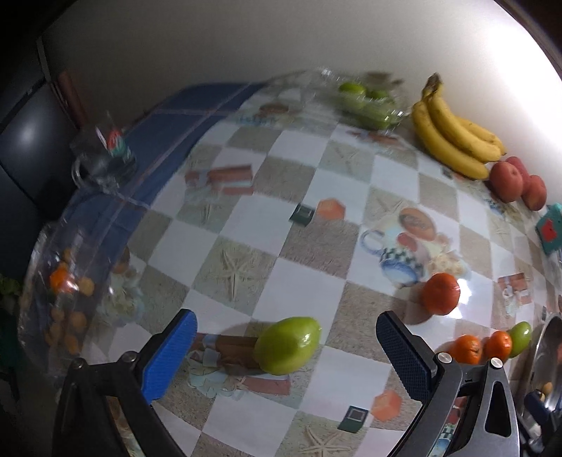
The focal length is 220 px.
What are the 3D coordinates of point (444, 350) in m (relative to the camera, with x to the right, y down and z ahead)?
(0.159, 0.102, 0.153)

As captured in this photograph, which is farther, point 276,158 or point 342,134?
point 342,134

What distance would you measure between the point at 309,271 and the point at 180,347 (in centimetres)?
13.6

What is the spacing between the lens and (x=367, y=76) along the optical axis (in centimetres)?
30.6

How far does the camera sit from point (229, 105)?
34.6 cm

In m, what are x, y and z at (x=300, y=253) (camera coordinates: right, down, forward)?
(0.015, 0.005, 0.206)

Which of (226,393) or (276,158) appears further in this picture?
(276,158)

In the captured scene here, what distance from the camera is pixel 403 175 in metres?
0.246

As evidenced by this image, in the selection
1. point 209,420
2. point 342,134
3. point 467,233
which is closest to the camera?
point 209,420

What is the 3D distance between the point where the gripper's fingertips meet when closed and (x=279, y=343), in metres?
0.032

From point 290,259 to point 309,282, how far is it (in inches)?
1.11

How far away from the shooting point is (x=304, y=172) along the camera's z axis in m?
0.249

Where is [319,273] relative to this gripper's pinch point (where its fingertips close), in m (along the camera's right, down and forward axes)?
(0.033, -0.011, 0.066)

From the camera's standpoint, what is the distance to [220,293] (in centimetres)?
19.1

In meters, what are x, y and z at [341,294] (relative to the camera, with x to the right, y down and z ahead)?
(0.052, 0.042, 0.187)

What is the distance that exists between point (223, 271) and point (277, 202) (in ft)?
0.306

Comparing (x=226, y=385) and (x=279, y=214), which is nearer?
(x=226, y=385)

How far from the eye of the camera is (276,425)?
0.136m

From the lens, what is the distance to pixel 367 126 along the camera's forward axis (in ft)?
0.962

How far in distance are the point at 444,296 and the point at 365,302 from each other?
75 millimetres

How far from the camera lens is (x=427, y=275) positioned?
0.620ft

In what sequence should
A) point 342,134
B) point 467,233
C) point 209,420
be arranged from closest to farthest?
point 209,420, point 467,233, point 342,134

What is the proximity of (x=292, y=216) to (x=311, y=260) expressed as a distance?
53mm

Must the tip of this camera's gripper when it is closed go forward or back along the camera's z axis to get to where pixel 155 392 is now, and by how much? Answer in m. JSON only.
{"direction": "back", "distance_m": 0.075}

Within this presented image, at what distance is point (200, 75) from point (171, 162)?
1.191ft

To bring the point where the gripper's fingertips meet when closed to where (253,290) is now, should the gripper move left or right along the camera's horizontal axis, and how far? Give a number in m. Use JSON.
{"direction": "left", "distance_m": 0.028}

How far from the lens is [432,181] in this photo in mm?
241
